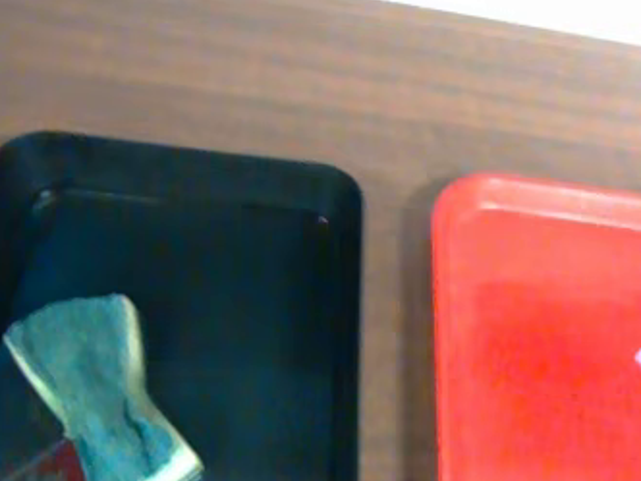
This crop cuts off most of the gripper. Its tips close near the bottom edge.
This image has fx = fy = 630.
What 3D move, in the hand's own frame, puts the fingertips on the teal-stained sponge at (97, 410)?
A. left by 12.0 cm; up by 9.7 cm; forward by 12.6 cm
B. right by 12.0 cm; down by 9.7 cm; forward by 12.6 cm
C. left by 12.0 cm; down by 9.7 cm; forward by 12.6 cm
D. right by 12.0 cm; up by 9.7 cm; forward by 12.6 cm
C. left by 12.0 cm; down by 9.7 cm; forward by 12.6 cm
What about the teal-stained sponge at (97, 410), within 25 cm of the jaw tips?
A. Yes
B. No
A. Yes
